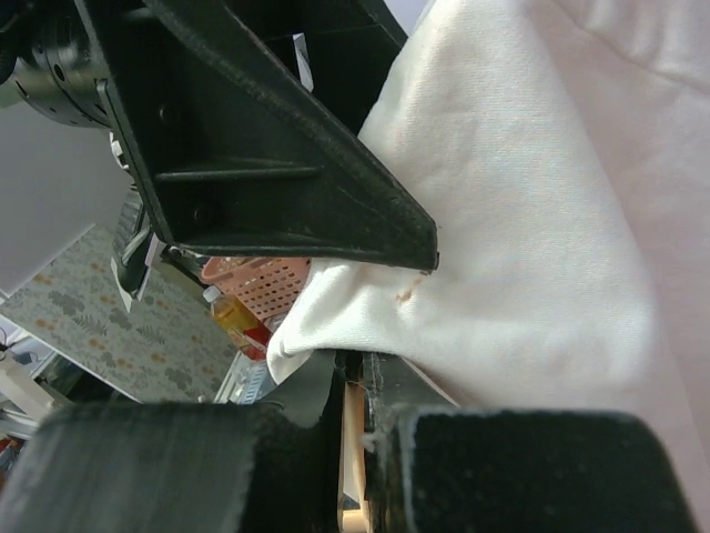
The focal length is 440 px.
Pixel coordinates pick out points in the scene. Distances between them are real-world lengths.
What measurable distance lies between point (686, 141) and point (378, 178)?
0.414 ft

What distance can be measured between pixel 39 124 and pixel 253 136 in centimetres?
270.1

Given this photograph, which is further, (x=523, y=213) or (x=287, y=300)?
(x=287, y=300)

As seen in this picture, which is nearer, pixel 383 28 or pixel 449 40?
pixel 449 40

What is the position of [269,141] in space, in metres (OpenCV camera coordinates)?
(-0.023, -0.033, 0.111)

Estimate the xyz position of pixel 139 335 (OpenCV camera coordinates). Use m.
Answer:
(-1.074, 0.314, 2.109)

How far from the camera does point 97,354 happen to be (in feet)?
6.223

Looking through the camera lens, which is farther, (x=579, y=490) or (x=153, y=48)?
(x=153, y=48)

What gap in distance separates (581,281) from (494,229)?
2.9cm

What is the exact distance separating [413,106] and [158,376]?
7.412ft

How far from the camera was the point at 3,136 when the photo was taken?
200.6 centimetres

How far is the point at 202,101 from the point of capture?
11.5 centimetres

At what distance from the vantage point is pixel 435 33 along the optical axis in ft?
0.391

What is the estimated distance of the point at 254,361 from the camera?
0.911 m

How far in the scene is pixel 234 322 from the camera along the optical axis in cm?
87.1

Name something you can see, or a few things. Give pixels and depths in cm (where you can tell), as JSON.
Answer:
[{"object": "thin peach-beige hanger", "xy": [354, 433]}, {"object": "t-shirt", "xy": [533, 199], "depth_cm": 12.3}]

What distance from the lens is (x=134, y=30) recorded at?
0.354 ft

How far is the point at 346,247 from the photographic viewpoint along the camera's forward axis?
11.5 cm
